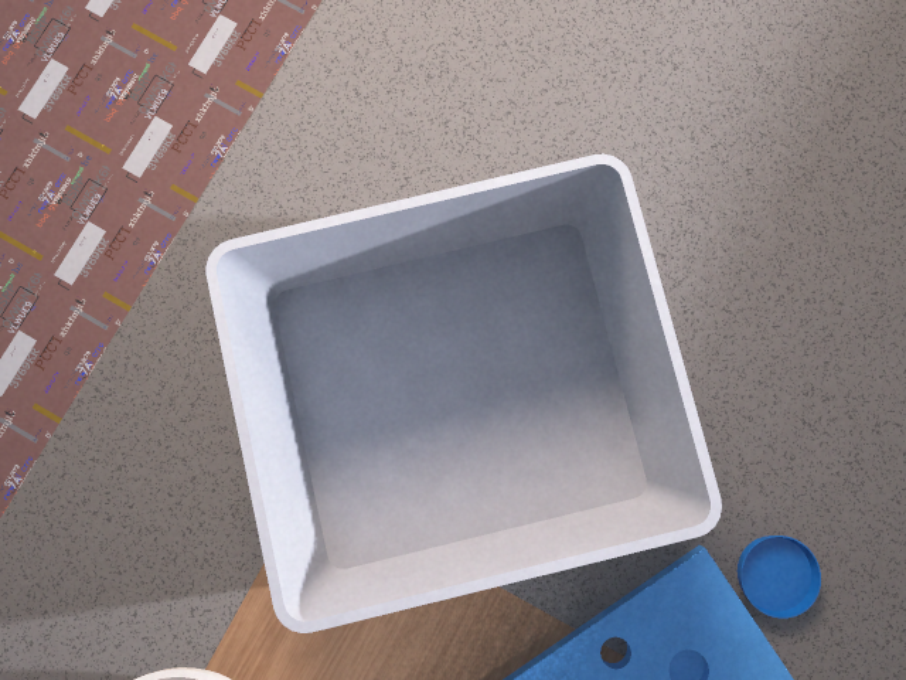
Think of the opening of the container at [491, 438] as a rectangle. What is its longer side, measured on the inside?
About 25.3 cm
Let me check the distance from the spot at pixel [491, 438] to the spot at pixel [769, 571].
About 23.6 cm
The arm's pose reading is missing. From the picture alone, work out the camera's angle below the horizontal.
About 84 deg
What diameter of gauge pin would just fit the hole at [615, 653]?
About 2.3 cm
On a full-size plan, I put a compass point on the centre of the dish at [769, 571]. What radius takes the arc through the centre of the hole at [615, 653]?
About 13.8 cm
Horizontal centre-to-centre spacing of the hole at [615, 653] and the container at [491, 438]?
About 22.7 cm
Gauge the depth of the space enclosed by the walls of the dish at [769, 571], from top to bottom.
About 0.9 cm
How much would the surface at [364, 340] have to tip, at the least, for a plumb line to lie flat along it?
About 90 deg
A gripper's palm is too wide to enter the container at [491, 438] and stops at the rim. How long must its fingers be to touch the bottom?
About 13.3 cm
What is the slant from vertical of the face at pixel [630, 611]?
About 89 deg
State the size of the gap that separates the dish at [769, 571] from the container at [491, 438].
About 8.1 cm
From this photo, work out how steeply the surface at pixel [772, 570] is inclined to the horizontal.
About 0 deg
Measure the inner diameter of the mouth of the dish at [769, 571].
About 5.8 cm
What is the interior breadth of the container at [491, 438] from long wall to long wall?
About 22.3 cm
